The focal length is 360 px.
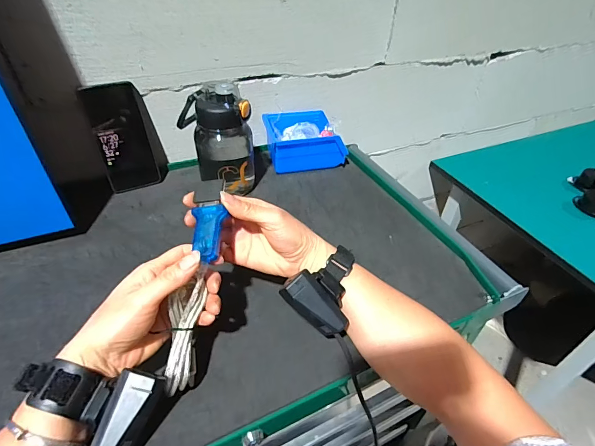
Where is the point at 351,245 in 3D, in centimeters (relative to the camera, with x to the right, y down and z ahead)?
(7.9, 3.3, 51.9)

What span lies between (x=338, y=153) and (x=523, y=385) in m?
1.253

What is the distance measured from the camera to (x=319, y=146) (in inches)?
24.68

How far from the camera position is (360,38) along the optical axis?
2.174 feet

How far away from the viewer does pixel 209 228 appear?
1.150ft

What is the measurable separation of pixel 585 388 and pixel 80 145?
1.676 metres

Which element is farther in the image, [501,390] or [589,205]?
[589,205]

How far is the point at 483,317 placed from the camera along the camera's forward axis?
0.460 metres

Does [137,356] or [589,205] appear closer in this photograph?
[137,356]

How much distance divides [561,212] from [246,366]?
840 mm

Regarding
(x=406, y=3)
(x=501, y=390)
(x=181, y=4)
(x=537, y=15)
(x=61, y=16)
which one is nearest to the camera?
(x=501, y=390)

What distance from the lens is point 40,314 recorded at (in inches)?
16.46

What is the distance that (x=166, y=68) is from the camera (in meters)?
0.556

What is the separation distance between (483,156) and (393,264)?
2.332 ft

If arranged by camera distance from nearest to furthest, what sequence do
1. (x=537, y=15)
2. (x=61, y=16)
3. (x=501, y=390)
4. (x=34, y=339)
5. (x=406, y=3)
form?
(x=501, y=390), (x=34, y=339), (x=61, y=16), (x=406, y=3), (x=537, y=15)

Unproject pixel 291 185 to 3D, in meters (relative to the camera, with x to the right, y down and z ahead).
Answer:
(-0.010, -0.065, 0.628)

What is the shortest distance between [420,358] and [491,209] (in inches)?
24.40

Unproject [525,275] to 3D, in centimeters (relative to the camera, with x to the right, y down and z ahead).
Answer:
(98.7, 22.6, 150.9)

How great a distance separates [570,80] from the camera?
1.028 metres

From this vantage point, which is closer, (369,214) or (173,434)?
(173,434)

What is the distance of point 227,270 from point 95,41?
356mm

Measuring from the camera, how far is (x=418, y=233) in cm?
53.9

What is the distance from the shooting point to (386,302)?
35.9 centimetres
